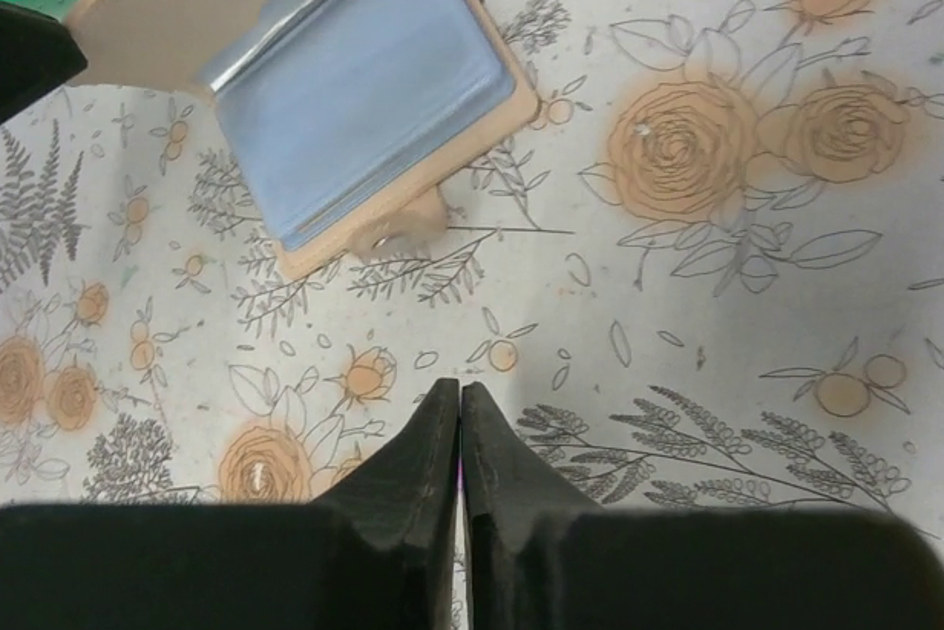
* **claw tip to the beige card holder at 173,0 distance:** 14 cm
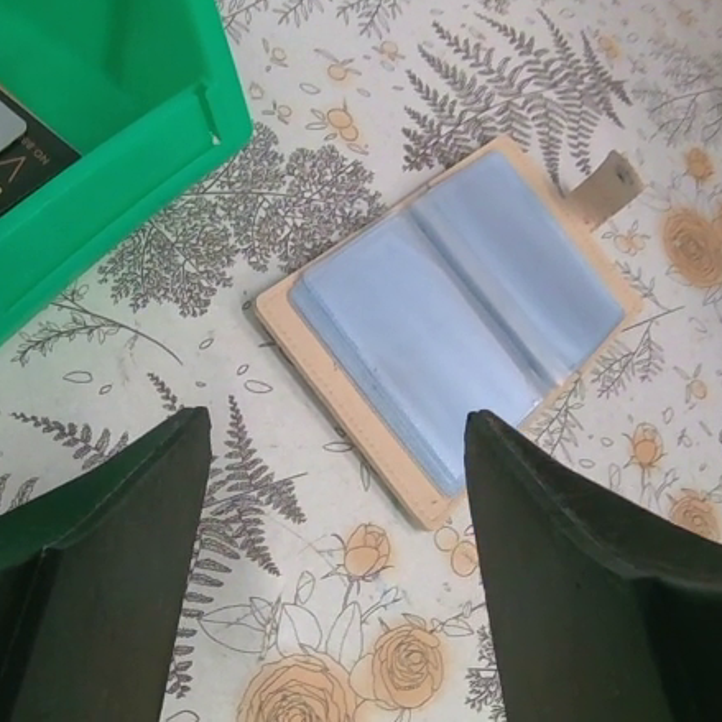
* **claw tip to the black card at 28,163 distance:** 15 cm
